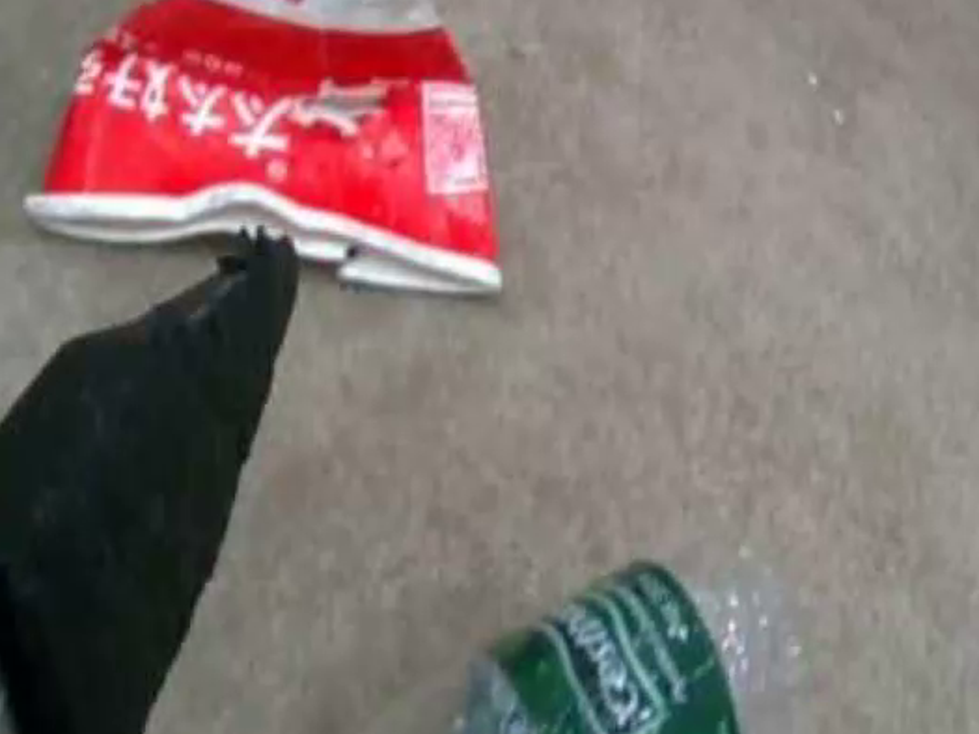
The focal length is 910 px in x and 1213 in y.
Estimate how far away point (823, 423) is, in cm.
40.2
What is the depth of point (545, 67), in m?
0.474
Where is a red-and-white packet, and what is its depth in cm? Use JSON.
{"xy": [291, 90], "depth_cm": 35.1}
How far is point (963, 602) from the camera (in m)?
0.375
